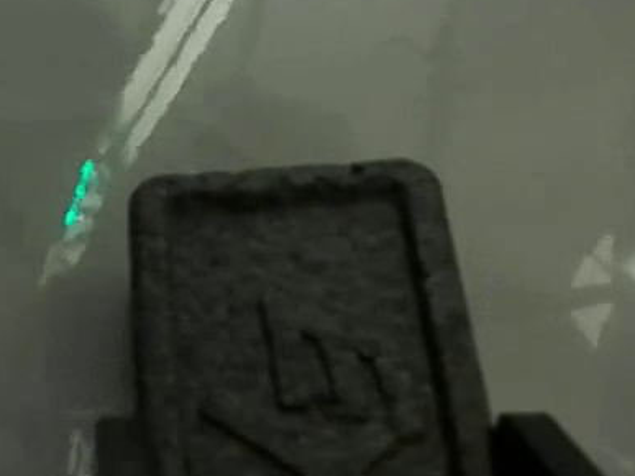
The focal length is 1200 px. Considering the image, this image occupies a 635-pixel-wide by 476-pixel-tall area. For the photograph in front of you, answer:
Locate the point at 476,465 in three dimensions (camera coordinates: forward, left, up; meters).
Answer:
(0.163, -0.021, -0.030)

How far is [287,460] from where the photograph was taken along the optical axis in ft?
0.527

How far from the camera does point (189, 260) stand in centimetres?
18.1

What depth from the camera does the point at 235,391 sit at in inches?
6.59

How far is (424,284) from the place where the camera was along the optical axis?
0.181 m

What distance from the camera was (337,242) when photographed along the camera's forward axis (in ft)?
0.613

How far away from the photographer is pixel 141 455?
148 millimetres

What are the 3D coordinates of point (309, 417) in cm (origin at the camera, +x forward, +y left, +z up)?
(16.6, 0.1, -2.5)

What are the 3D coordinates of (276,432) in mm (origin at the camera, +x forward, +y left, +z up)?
(164, 6, -27)

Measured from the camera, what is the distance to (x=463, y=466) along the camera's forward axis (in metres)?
0.162

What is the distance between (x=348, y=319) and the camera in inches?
6.99

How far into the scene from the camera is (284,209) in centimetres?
19.0
